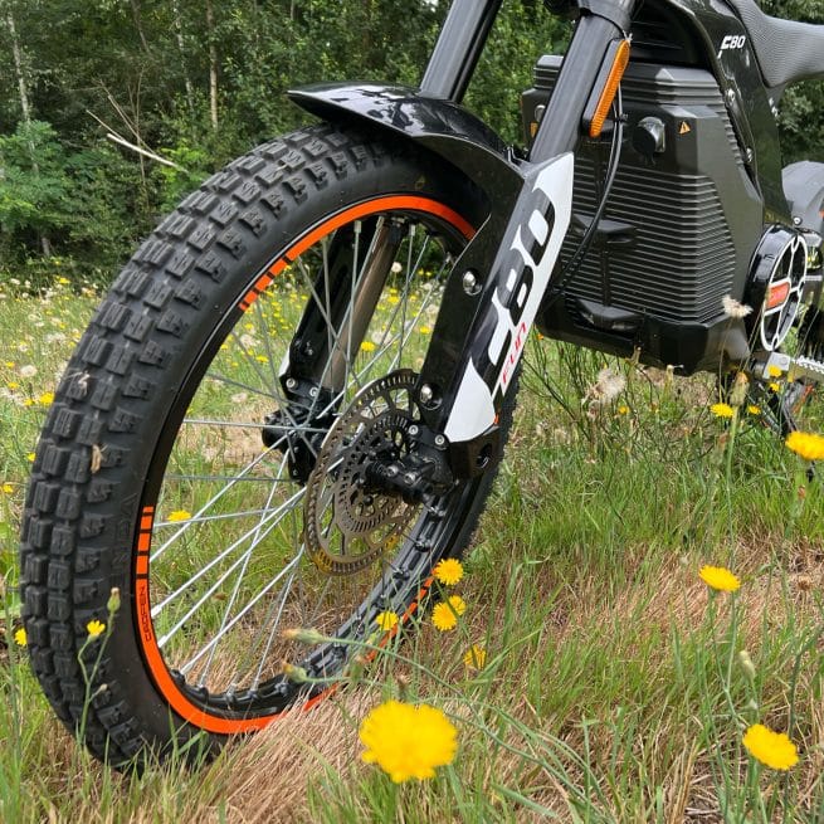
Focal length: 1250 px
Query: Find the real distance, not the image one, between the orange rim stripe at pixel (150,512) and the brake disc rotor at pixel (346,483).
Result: About 0.23 metres.
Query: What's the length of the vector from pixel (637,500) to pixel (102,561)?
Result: About 0.73 metres.
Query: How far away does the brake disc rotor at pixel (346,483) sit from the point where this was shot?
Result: About 1.24 metres.
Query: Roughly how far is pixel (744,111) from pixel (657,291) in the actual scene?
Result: About 0.24 metres.
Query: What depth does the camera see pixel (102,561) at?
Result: About 1.04 metres.
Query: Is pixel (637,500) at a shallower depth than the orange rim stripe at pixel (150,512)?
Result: No.
